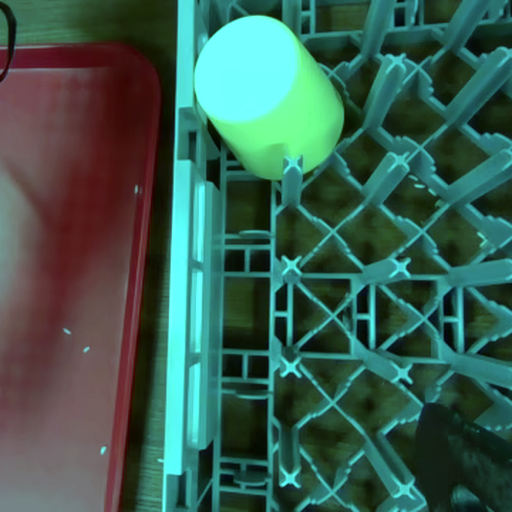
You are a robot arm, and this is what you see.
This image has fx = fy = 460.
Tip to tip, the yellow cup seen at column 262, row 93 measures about 0.101 metres.
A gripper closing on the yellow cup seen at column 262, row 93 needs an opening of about 0.063 metres.
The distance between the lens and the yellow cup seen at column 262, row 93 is 0.234 metres.
